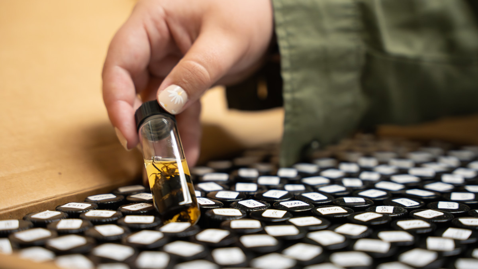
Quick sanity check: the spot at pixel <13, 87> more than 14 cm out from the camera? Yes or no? yes
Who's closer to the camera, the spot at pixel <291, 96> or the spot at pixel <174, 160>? the spot at pixel <174, 160>
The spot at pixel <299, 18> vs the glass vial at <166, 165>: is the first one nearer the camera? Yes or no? no
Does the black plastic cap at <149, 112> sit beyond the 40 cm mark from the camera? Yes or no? no
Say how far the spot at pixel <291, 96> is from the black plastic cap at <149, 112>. approx. 9.6 cm
